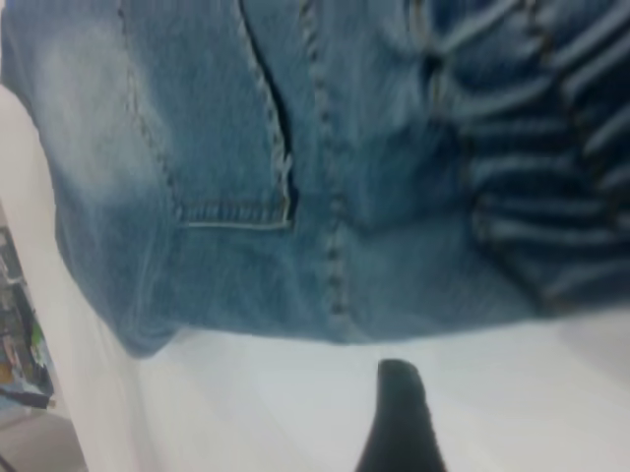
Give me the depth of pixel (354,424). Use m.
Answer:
0.239 m
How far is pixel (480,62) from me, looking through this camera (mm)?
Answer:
144 mm
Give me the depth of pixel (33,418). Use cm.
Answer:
298.9 cm
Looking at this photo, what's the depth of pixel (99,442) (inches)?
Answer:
28.9 in
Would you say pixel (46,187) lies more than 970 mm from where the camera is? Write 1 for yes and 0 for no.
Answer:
0
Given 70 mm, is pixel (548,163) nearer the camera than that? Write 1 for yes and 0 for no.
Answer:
0
